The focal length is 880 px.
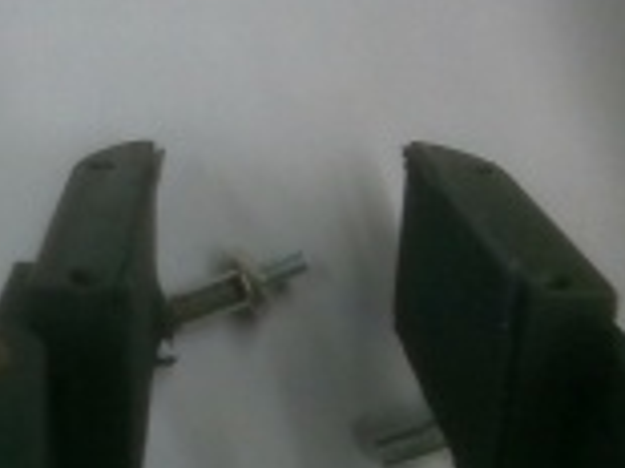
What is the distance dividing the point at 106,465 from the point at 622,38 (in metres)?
0.093

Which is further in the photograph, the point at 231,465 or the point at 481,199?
the point at 231,465

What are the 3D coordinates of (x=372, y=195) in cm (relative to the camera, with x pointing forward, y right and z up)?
(11.8, 0.8, 0.5)

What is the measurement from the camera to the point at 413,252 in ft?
0.302

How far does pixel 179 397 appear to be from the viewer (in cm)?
11.1

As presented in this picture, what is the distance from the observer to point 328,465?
11.3 cm

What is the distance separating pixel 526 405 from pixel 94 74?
70 mm

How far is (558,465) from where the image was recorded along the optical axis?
76mm

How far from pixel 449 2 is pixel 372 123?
21mm

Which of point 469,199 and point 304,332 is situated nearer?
point 469,199

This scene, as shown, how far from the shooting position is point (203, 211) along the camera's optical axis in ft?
0.374

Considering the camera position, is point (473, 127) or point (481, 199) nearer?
point (481, 199)

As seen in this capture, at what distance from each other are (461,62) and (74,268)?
0.230 ft

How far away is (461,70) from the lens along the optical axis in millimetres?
122

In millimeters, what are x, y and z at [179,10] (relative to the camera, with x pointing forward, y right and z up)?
(116, -18, 30)

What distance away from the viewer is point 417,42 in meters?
0.121

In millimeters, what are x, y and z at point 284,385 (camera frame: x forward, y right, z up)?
(113, -4, -19)

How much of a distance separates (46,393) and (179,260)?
52 mm

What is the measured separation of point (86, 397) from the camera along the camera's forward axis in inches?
2.75

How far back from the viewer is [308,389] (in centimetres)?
11.4
